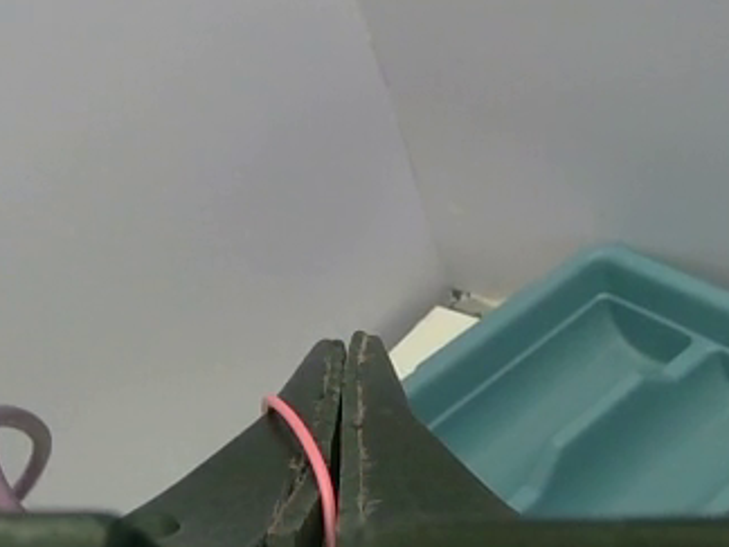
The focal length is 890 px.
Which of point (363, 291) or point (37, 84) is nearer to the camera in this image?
point (37, 84)

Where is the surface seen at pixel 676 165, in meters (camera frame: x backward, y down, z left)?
(-0.693, -0.086, -0.246)

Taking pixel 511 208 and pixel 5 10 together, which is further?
pixel 511 208

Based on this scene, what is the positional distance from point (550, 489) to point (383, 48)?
16.80 inches

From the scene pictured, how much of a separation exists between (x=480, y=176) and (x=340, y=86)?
159mm

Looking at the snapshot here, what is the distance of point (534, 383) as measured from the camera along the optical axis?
0.769 m

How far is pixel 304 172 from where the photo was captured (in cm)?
81.4

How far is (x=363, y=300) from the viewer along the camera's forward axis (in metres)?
0.906

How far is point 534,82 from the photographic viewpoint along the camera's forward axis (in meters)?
0.736

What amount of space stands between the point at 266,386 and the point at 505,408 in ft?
0.745

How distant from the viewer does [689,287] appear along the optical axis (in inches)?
28.42

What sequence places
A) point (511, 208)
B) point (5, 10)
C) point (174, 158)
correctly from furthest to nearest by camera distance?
point (511, 208) > point (174, 158) > point (5, 10)

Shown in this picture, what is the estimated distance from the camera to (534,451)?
28.40 inches

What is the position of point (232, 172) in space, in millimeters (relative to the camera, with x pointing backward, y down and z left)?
(-757, -87, 111)

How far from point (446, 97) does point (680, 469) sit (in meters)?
0.379

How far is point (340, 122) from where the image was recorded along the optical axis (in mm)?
829

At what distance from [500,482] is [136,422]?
30.3 centimetres

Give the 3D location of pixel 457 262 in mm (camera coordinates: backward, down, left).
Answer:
(-965, -13, -102)

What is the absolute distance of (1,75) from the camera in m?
0.606

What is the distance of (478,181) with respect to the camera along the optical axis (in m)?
0.861

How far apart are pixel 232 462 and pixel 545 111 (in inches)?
27.34

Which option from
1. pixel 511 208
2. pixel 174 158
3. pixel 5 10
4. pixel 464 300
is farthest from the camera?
pixel 464 300

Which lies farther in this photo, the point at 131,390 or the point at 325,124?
the point at 325,124
